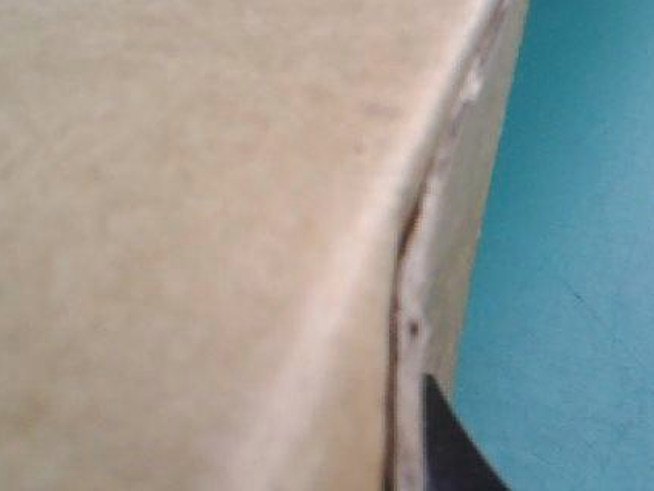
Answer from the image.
Looking at this photo, what's the depth of the spot at pixel (607, 336)?
(1) 4.0 inches
(2) 16.4 inches
(3) 6.4 inches
(4) 10.2 inches
Answer:
4
Give me the depth of the spot at pixel (630, 162).
(1) 7.3 inches
(2) 12.2 inches
Answer:
2
Could you estimate how far the spot at pixel (590, 428) is from the camera?
(1) 6.5 inches
(2) 9.4 inches
Answer:
2
